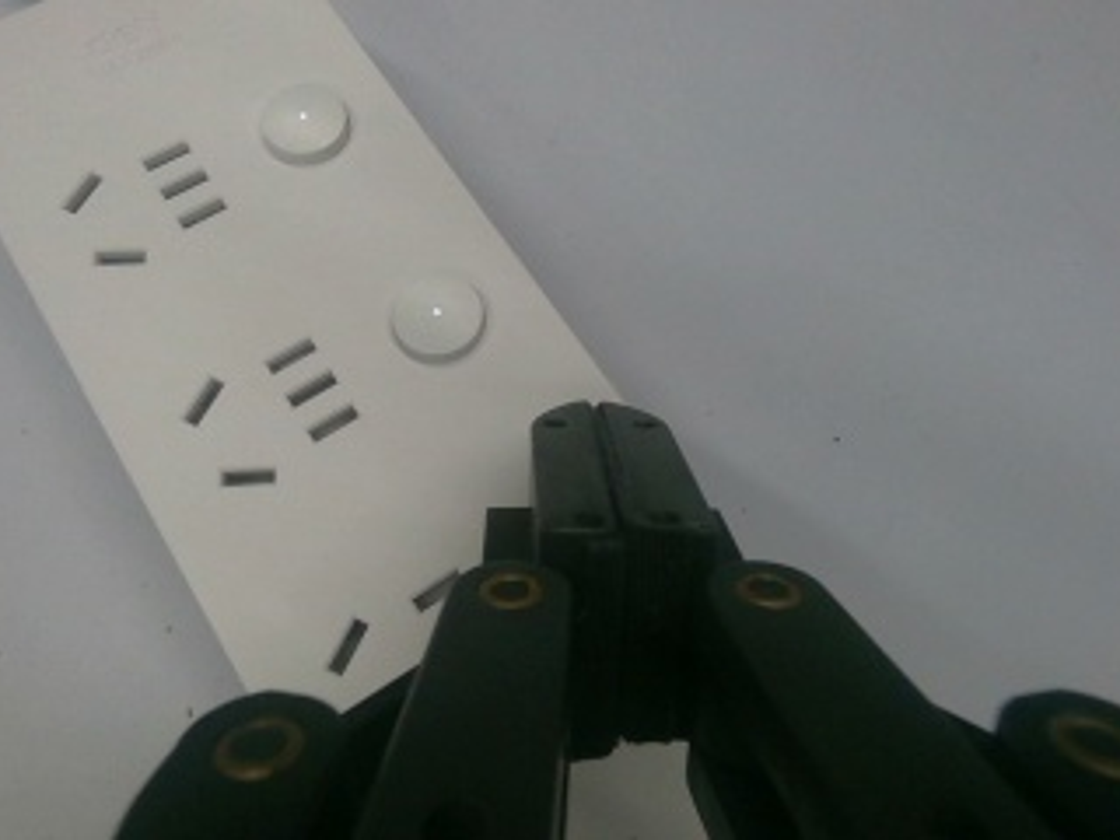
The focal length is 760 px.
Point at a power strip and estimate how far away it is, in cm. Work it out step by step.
Location: (323, 348)
Edge pixels: (96, 406), (470, 200)
Size in the image = √((470 − 96)² + (406 − 200)²) = 427 px
Actual size ≈ 6.4 cm
Depth = focal length × actual size ÷ size in the image = 760 × 6.4 ÷ 427 = 11.4 cm
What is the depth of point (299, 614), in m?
0.102
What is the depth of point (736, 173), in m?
0.164
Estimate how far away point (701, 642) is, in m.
0.072
